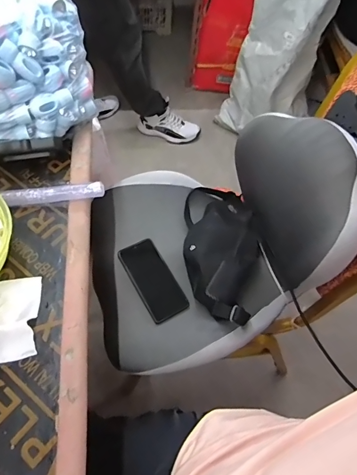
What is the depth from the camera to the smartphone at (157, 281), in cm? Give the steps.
Edge pixels: (132, 244), (174, 316)
Actual size across the view ≈ 16.5 cm
Apparent size = √((174 - 132)² + (316 - 244)²) = 83 px
Focal length ≈ 360 px
Distance = focal length · actual size / apparent size = 360 · 16.5 / 83 = 71.6 cm
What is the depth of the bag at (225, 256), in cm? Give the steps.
Edge pixels: (221, 190), (218, 320)
Actual size across the view ≈ 27.3 cm
Apparent size = √((221 - 218)² + (320 - 190)²) = 130 px
Distance = focal length · actual size / apparent size = 360 · 27.3 / 130 = 75.6 cm
